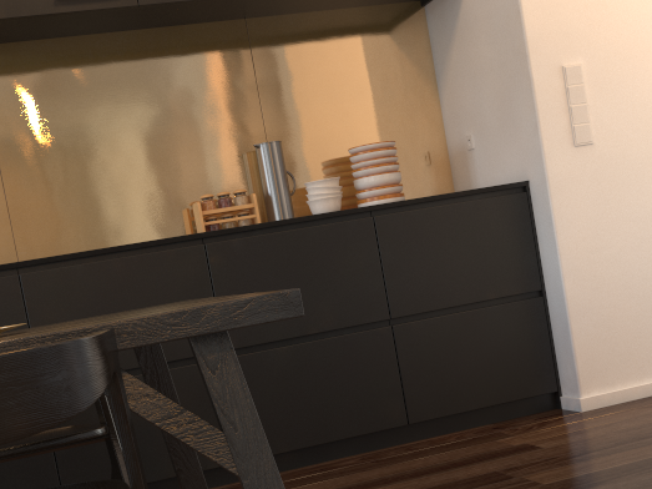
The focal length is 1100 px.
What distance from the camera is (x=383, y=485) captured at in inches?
133

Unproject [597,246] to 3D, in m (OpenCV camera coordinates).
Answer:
(1.02, 0.01, 4.13)

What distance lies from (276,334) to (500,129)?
4.11 feet

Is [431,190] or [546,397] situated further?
[431,190]

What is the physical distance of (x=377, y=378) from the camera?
4.00 metres

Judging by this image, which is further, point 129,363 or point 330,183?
point 330,183

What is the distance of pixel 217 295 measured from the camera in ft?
12.7

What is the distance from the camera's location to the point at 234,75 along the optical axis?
15.3 ft

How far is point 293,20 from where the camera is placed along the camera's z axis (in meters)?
4.74

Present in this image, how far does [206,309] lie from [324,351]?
2.22m

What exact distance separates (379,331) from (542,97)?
3.43 ft

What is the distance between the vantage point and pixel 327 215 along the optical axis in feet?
13.1

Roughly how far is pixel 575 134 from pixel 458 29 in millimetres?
785

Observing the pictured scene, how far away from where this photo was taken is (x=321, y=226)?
3.98 m

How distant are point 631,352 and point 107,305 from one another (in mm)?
1949

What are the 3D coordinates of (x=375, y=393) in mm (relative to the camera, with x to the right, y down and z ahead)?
(182, 545, 3998)

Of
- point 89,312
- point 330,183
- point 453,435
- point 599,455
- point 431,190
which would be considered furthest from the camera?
point 431,190

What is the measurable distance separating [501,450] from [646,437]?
47cm

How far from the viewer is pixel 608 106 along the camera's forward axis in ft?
13.7

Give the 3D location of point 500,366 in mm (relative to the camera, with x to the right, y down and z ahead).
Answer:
(662, 460, 4141)

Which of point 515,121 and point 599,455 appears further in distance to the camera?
point 515,121

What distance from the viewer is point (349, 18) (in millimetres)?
4807

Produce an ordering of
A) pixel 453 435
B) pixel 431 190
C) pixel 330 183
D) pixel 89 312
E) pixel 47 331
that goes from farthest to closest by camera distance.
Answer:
pixel 431 190 → pixel 330 183 → pixel 453 435 → pixel 89 312 → pixel 47 331
